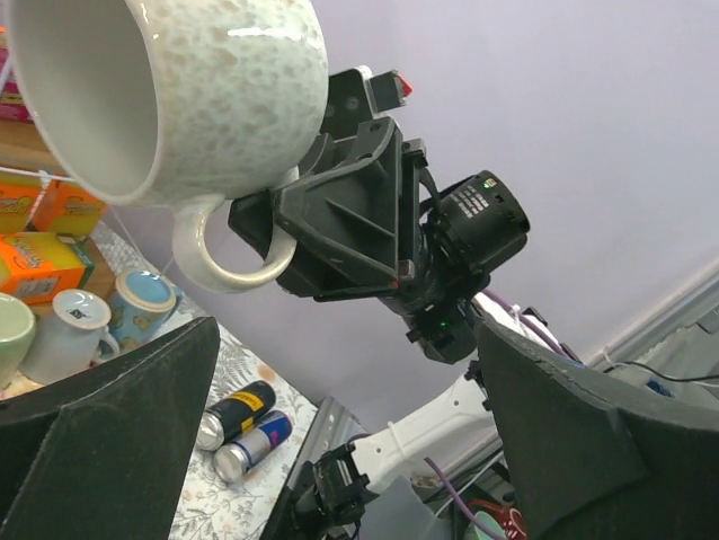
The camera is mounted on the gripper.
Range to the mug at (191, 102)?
117 millimeters.
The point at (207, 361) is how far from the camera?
138 millimeters.
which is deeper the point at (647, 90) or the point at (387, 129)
The point at (647, 90).
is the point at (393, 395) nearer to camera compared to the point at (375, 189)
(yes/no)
No.
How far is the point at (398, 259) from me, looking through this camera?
239 millimeters.
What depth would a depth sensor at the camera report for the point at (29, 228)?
651 millimeters.
